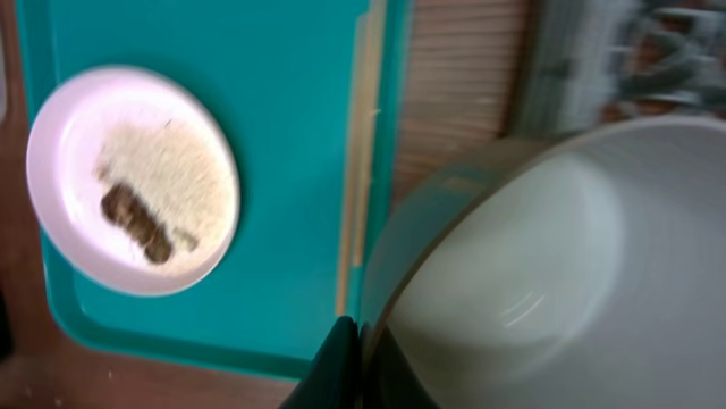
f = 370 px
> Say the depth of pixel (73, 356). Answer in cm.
37.0 centimeters
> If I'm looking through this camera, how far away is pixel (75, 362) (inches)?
14.6 inches
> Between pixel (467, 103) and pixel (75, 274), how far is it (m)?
0.384 meters
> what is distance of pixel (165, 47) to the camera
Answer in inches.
11.4 inches
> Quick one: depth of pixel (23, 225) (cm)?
34.4 centimeters
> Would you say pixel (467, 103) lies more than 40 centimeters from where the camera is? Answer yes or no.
no
